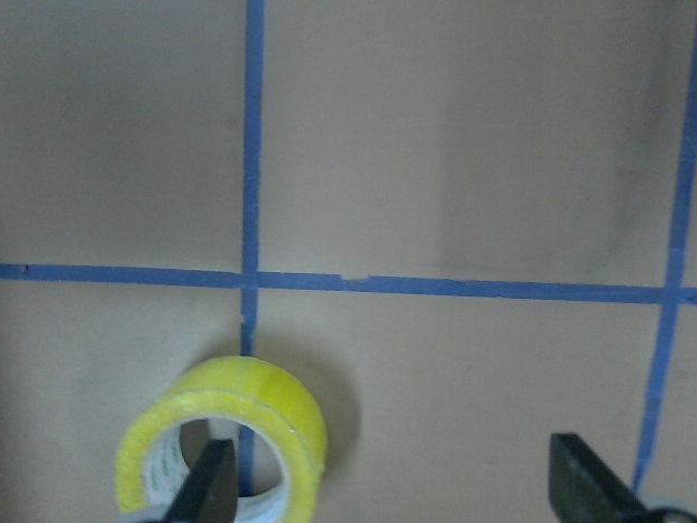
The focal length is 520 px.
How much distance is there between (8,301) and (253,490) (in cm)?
19.2

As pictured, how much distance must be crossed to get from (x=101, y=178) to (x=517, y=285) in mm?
250

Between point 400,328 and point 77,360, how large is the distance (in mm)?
201

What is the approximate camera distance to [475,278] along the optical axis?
0.299m

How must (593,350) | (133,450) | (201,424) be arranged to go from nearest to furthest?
(133,450) → (593,350) → (201,424)

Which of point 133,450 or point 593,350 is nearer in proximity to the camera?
point 133,450

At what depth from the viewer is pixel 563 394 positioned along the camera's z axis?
306 mm

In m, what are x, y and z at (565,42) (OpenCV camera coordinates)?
(0.117, -0.118, 0.277)

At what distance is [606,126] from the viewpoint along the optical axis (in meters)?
0.282

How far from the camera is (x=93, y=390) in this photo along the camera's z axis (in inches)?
12.68

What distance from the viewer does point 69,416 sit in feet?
1.068

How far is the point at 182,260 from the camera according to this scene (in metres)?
0.306

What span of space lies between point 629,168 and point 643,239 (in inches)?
1.61

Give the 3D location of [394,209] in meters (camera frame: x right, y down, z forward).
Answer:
(0.026, -0.030, 0.295)

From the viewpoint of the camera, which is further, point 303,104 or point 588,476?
point 303,104

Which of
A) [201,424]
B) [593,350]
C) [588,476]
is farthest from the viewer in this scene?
[201,424]

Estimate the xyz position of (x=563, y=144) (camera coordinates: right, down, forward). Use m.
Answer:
(0.119, -0.065, 0.285)

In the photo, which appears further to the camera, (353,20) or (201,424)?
(201,424)

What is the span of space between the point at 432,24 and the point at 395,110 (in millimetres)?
49

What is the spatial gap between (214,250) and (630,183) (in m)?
0.240

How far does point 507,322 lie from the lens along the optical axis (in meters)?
0.301

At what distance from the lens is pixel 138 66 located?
0.290 meters

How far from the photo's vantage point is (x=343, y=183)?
11.59 inches
